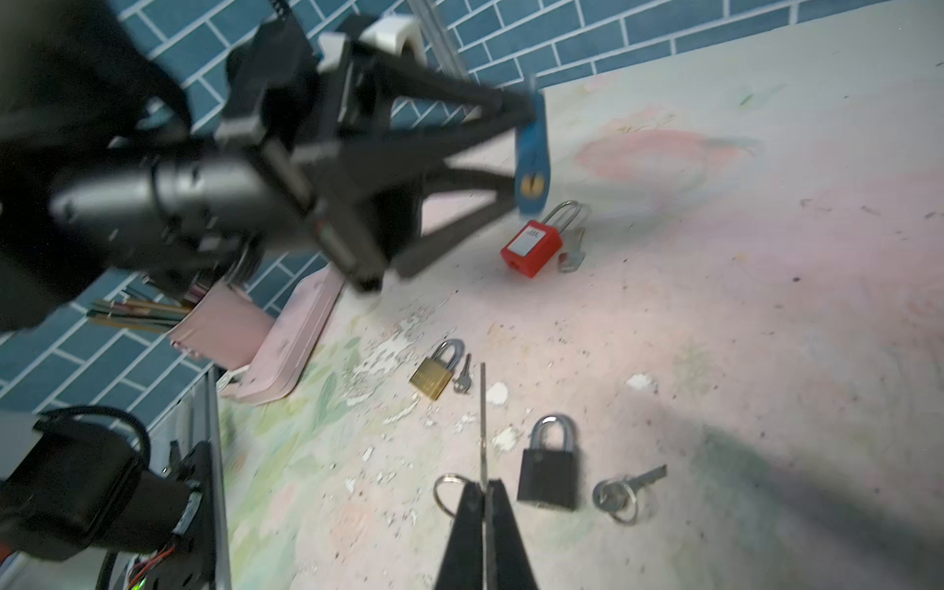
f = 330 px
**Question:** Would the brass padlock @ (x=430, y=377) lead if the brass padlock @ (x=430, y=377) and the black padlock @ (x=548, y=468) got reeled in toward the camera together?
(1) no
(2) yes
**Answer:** (1) no

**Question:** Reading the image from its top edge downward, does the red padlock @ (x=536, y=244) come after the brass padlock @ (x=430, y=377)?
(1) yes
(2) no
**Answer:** (2) no

